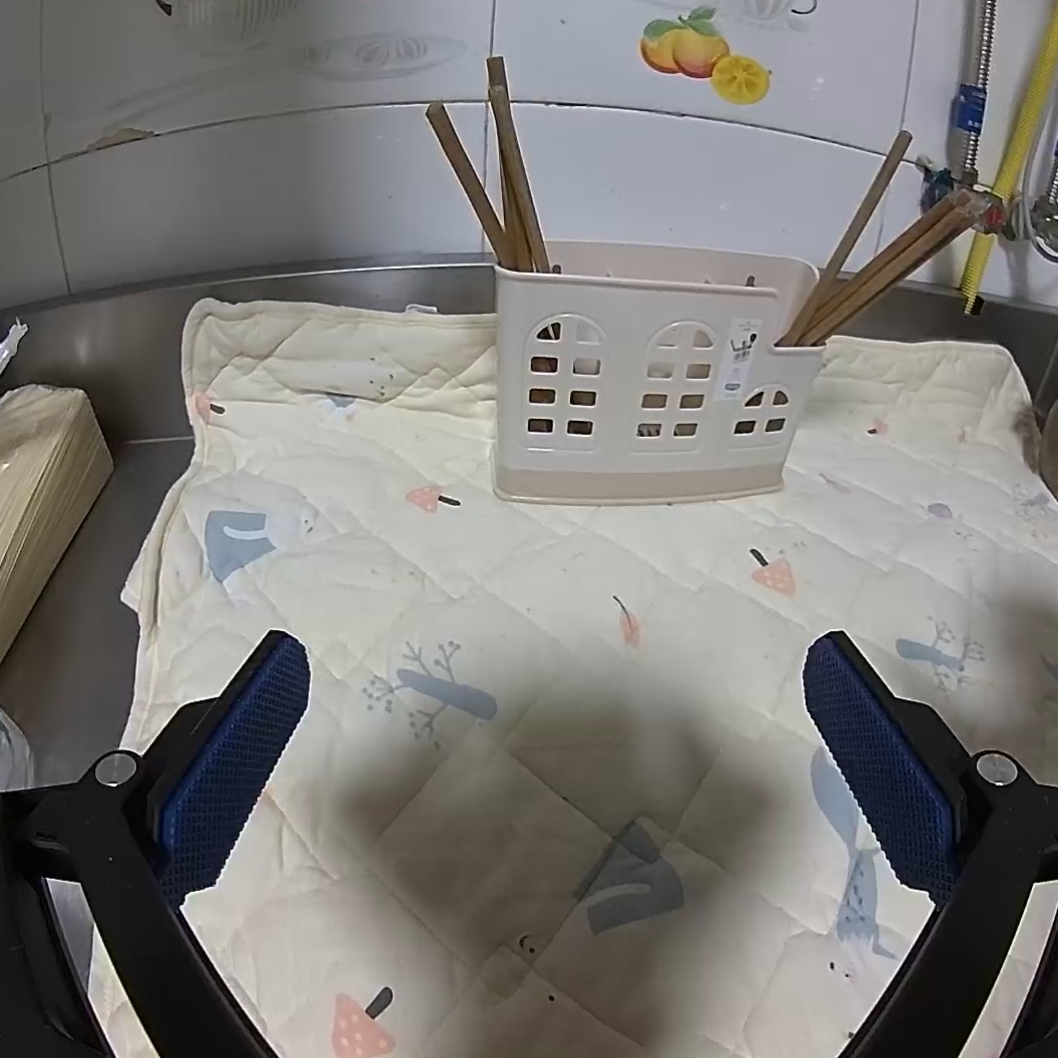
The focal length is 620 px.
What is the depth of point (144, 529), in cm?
33.3
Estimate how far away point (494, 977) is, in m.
0.157
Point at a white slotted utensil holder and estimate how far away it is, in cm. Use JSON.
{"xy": [647, 383], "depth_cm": 33.0}
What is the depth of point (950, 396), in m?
0.495
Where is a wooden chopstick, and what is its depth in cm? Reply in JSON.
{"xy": [441, 125], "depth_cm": 23.0}
